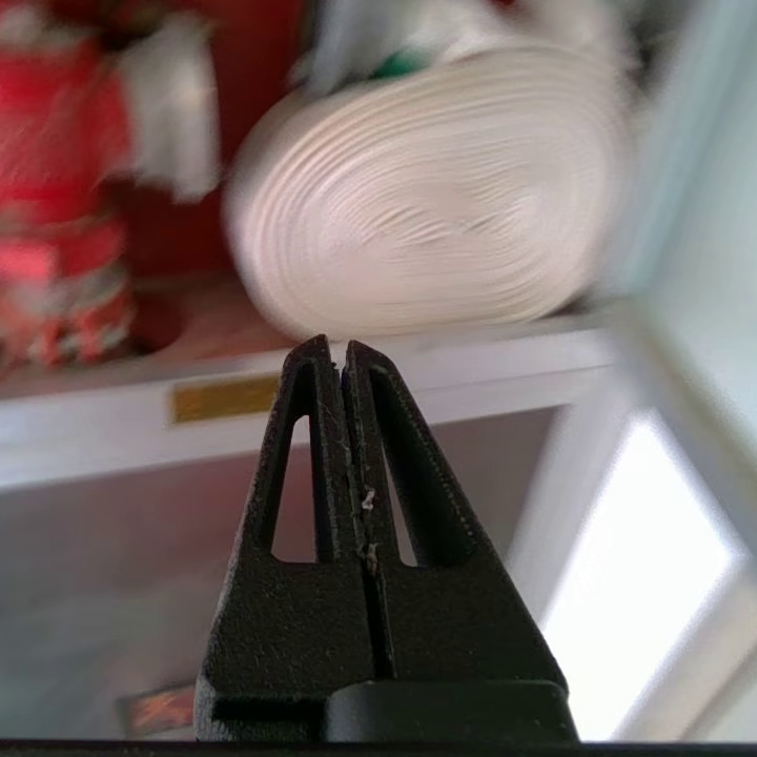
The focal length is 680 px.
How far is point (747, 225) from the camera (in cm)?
39.2
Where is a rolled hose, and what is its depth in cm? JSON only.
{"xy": [434, 199], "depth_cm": 47.3}
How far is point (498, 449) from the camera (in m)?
0.588
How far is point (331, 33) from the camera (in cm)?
40.3
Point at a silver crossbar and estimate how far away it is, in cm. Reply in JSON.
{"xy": [79, 421], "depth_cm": 46.5}
